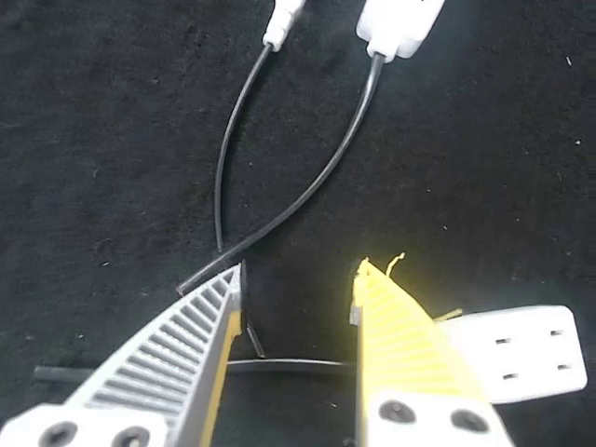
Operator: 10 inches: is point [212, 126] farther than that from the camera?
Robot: No
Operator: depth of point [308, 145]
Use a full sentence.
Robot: From the lens, point [308, 145] is about 7.2 inches away.
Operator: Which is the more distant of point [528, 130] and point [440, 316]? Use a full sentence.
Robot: Between point [528, 130] and point [440, 316], the one lying at greater depth is point [528, 130].
